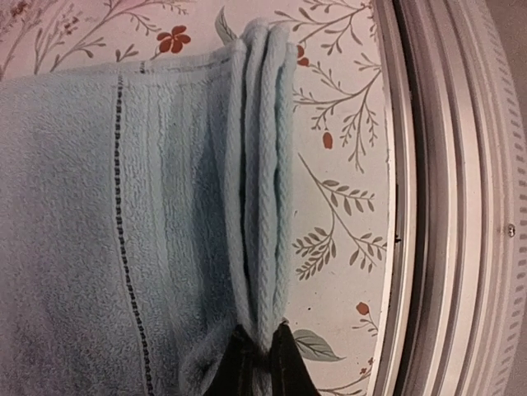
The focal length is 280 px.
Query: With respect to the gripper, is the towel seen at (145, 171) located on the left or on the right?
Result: Left
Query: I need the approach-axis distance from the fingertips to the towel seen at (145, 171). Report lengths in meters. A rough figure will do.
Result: 0.04 m
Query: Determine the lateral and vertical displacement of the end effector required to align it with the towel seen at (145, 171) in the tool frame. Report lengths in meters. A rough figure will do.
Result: 0.05 m to the left / 0.05 m up
